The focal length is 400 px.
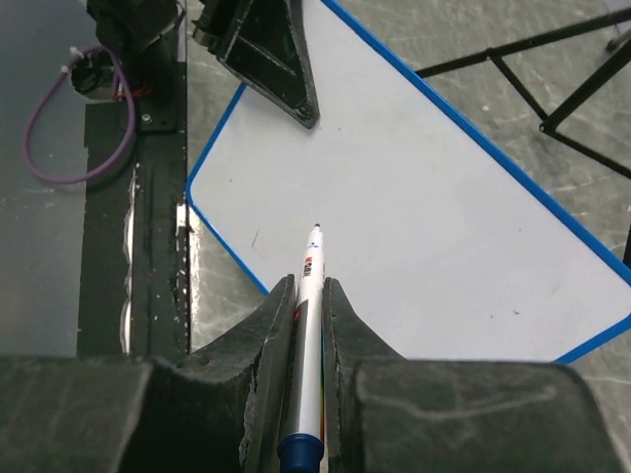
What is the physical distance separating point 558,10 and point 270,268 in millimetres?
712

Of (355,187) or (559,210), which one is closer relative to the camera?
(559,210)

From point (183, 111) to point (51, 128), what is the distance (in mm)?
164

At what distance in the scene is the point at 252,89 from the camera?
31.2cm

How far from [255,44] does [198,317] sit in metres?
0.301

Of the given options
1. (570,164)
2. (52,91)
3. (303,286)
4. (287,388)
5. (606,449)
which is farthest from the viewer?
(570,164)

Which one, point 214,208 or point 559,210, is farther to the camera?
point 214,208

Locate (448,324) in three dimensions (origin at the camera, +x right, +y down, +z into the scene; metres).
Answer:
(0.091, 0.060, 0.272)

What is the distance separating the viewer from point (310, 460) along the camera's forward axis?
0.261 feet

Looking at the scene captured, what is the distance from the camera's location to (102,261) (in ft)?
1.536

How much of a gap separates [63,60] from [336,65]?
47.2 centimetres

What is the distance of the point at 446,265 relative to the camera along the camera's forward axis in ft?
0.870

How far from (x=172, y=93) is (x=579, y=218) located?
1.919 feet

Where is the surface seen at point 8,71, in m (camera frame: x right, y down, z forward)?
(-0.408, -0.220, 0.540)

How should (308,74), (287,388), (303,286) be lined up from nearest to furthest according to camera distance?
(287,388) < (303,286) < (308,74)

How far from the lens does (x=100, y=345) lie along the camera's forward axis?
1.439ft

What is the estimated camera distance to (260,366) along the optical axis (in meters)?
0.075

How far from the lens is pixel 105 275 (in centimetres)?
46.3

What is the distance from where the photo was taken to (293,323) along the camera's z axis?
12.4 centimetres

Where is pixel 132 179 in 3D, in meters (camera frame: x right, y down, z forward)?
(-0.227, -0.071, 0.504)

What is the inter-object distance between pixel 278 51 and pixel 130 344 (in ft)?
1.122

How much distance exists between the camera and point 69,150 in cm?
51.0

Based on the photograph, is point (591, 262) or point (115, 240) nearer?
point (591, 262)
